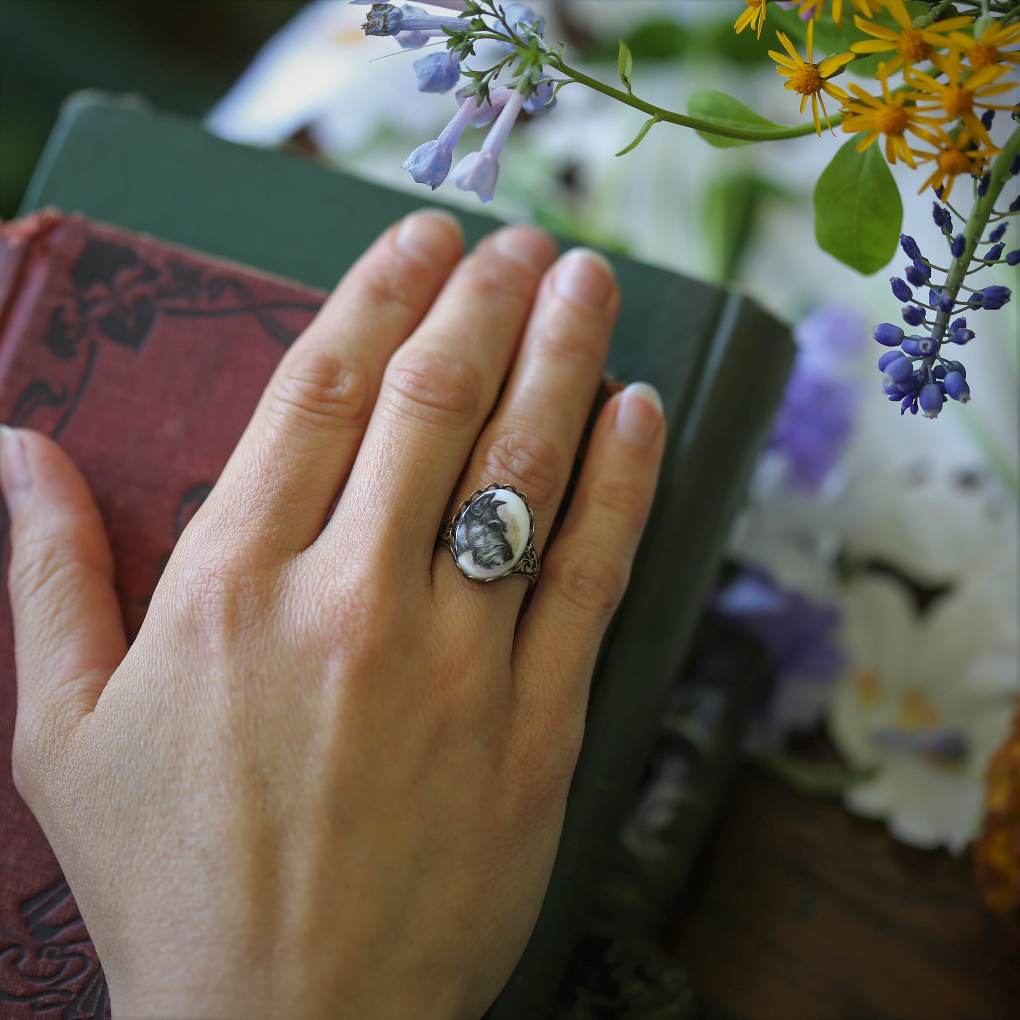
Q: Measured side to side, is the ring at 493,536 larger than 4 cm?
A: no
Q: Could you estimate how far the ring at 493,536 is from the camera? Round it.
A: Depth: 23 cm.
